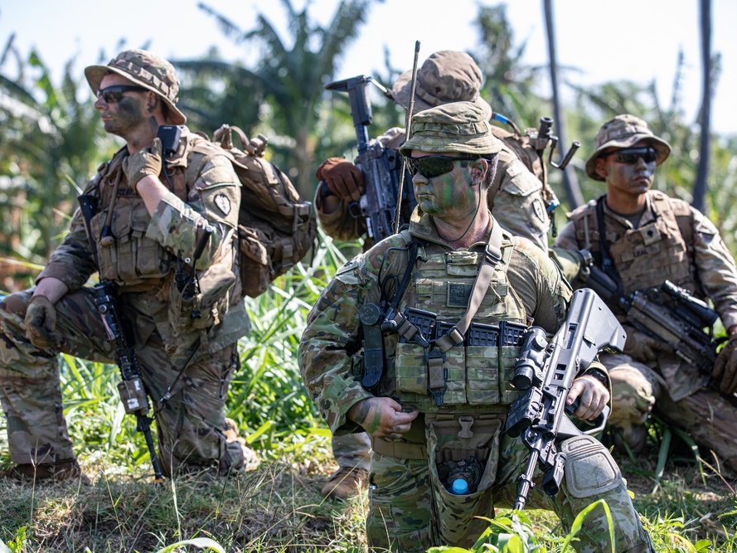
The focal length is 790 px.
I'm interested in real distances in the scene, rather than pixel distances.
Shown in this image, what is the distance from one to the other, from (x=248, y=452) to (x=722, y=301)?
10.9ft

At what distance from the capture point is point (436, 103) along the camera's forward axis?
454 cm

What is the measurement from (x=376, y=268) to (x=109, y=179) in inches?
85.8

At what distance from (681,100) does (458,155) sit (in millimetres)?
17688

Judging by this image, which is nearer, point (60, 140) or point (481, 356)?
point (481, 356)

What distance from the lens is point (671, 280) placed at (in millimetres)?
5492

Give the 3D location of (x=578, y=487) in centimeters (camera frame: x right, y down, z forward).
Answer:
(75, 75, 283)

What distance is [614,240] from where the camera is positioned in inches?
219

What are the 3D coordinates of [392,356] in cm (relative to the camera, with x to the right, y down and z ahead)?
(10, 33, 322)

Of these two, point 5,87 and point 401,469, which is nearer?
point 401,469

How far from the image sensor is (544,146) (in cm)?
498

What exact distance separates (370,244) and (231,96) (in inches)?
755

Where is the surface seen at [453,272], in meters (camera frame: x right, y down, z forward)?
(0.34, -0.02, 3.15)

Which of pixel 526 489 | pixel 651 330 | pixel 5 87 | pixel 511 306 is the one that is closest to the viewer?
pixel 526 489

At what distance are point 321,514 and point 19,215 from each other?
2205 cm

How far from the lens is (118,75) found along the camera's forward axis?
4572 mm

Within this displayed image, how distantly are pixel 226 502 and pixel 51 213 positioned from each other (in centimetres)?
1956

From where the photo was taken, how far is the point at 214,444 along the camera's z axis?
4588 mm

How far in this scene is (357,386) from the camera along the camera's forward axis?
10.1 feet

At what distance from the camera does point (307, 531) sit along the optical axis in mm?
3951

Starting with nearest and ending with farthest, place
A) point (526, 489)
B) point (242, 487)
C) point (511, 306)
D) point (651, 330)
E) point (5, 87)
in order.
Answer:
point (526, 489)
point (511, 306)
point (242, 487)
point (651, 330)
point (5, 87)

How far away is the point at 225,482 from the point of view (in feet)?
14.1

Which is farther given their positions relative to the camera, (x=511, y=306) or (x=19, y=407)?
(x=19, y=407)
